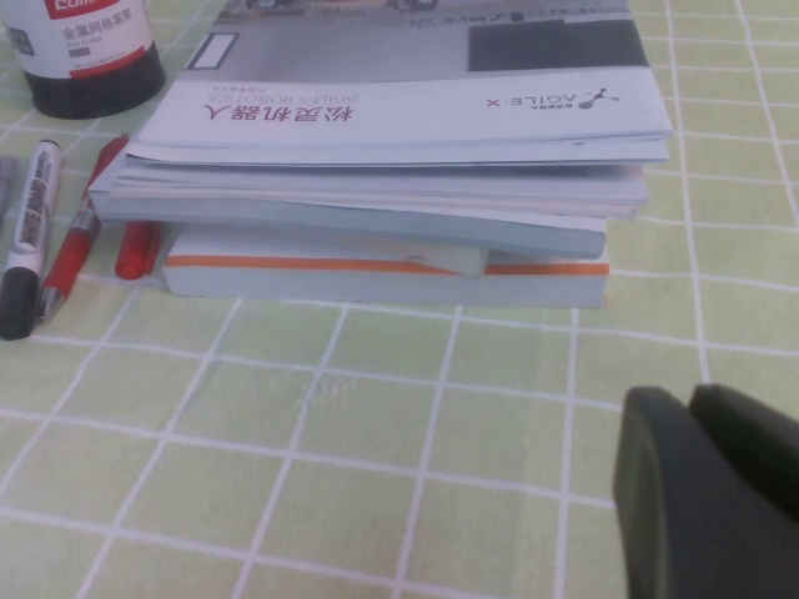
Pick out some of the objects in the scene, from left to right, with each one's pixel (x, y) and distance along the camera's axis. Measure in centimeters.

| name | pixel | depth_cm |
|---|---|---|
| red pen | [84, 230] | 35.8 |
| red pen | [139, 251] | 34.5 |
| white paperback book | [251, 262] | 32.1 |
| white paperback book | [437, 79] | 33.3 |
| stacked brochure | [462, 151] | 29.3 |
| white paperback book | [598, 184] | 28.7 |

